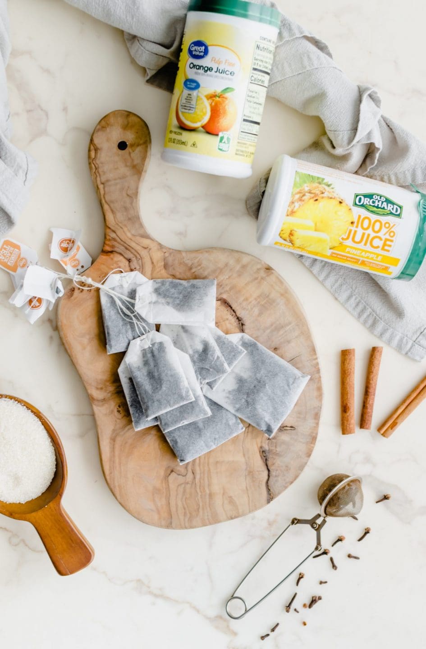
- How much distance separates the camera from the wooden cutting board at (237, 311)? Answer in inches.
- 21.6 in.
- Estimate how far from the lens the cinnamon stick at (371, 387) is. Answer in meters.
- 0.567 m.
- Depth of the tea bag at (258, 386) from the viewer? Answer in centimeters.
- 53.9 cm.
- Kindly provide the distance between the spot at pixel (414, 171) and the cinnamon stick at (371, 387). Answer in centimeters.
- 17.0 cm.
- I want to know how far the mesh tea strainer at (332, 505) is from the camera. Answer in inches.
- 21.8 in.
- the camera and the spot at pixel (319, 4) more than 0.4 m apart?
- Yes.
